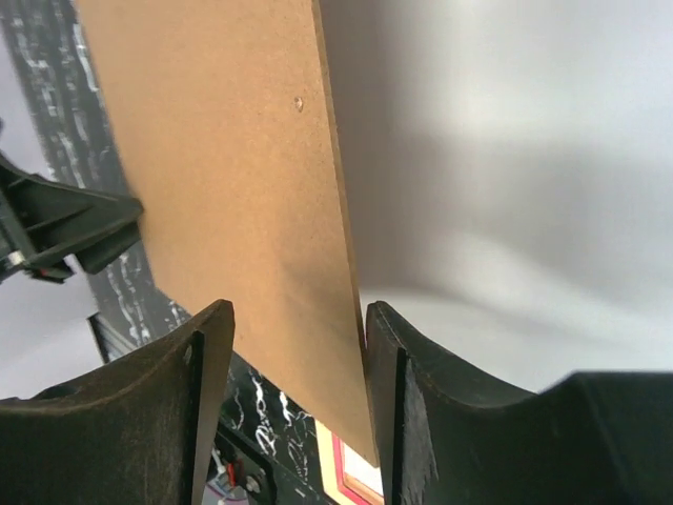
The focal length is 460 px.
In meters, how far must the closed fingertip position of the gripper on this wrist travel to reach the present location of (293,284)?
0.023

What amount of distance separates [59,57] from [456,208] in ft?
1.327

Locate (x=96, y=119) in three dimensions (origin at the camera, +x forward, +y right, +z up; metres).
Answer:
(0.401, -0.216, 0.120)

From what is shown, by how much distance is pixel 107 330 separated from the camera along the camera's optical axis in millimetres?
650

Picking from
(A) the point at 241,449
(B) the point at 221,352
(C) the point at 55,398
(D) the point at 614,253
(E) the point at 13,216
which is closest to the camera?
(C) the point at 55,398

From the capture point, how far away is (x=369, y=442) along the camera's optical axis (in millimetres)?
166

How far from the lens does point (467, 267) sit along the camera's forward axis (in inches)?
7.63

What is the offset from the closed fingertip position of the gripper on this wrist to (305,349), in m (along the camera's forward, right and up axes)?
(0.034, 0.001, -0.020)

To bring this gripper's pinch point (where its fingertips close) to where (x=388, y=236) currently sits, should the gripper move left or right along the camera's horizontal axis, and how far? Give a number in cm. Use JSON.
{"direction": "right", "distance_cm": 3.7}

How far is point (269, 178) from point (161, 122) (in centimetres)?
11.7

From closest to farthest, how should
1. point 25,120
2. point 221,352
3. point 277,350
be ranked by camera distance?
point 221,352 → point 277,350 → point 25,120

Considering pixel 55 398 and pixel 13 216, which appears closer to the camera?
pixel 55 398

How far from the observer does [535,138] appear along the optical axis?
0.520 feet

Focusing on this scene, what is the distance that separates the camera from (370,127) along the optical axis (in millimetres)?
201

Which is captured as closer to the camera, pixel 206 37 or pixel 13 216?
pixel 206 37

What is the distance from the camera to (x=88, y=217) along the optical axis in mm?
330

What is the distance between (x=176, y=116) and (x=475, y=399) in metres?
0.202

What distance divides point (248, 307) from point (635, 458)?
193mm

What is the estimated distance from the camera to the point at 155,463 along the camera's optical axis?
74mm

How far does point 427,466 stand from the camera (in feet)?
0.220

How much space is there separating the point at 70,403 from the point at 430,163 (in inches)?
6.20

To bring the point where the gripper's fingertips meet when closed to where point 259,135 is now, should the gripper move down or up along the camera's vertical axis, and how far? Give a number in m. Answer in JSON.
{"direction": "up", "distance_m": 0.059}

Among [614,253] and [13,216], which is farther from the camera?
[13,216]

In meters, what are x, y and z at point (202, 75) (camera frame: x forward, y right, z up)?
(0.179, -0.053, 0.070)

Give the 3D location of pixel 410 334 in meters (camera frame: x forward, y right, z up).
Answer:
(0.109, 0.018, -0.019)

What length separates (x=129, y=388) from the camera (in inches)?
2.91

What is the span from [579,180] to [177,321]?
1.288ft
